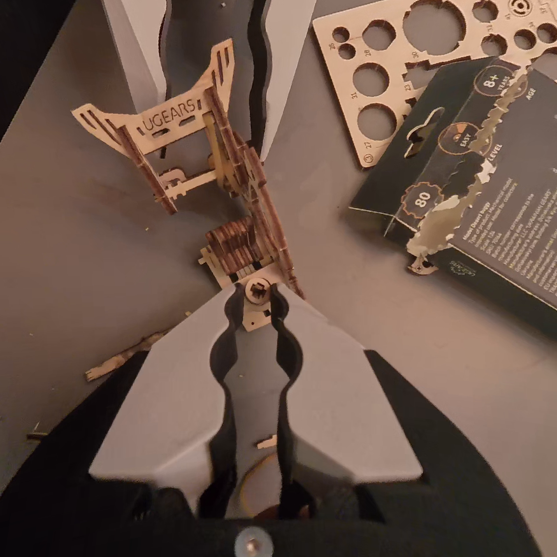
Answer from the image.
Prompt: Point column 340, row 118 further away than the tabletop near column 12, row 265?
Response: yes

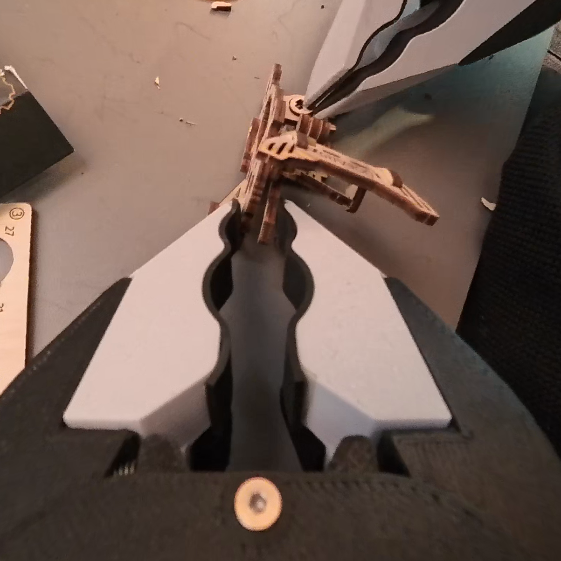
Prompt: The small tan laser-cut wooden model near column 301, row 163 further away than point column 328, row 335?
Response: yes

